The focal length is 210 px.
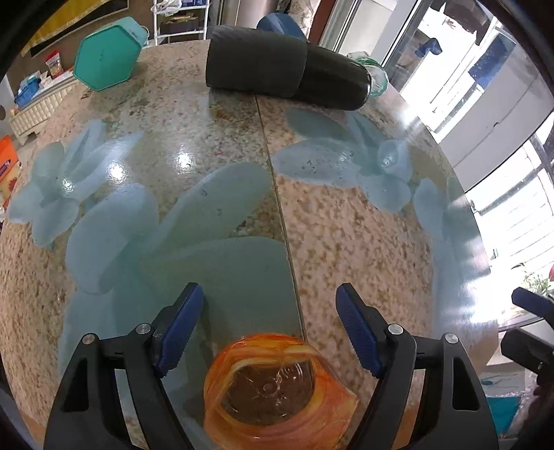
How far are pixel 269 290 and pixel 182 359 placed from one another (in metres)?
0.071

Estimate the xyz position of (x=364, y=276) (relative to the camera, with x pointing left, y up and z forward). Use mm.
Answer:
(-68, -34, 146)

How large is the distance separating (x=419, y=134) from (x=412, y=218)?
0.201 meters

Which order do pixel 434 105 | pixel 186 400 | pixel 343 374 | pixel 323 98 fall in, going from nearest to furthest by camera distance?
pixel 186 400, pixel 343 374, pixel 323 98, pixel 434 105

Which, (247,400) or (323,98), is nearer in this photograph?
(247,400)

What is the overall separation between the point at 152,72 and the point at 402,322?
0.416m

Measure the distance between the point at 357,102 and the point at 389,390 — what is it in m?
0.253

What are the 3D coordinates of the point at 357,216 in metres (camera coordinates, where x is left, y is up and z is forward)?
(-0.069, 0.011, 0.165)

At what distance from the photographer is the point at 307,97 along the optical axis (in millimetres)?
199

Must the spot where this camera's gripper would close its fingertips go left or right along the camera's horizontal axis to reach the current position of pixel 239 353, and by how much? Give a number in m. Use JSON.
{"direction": "left", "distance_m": 0.018}

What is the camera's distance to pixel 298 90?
18.5 centimetres

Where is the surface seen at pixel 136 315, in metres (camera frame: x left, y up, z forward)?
(0.085, -0.053, 0.105)

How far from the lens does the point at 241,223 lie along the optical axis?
0.143m

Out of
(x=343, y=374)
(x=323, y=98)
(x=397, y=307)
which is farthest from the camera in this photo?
(x=323, y=98)

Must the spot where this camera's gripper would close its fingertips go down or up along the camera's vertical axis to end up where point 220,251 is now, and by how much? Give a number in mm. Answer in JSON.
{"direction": "up", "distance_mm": 21}

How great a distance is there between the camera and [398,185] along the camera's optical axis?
0.639 feet

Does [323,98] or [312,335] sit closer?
[312,335]

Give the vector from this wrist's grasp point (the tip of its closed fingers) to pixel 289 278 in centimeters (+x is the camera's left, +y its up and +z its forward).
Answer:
(-1.1, 0.4, 0.4)

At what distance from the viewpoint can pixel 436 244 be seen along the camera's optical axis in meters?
0.177

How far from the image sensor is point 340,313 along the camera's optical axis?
107 mm

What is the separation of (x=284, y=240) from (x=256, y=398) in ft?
0.353

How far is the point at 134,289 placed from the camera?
0.111m

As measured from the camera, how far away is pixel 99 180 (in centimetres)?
13.2

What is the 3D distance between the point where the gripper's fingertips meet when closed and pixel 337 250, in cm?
5.5

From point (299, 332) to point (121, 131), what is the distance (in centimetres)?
23.8
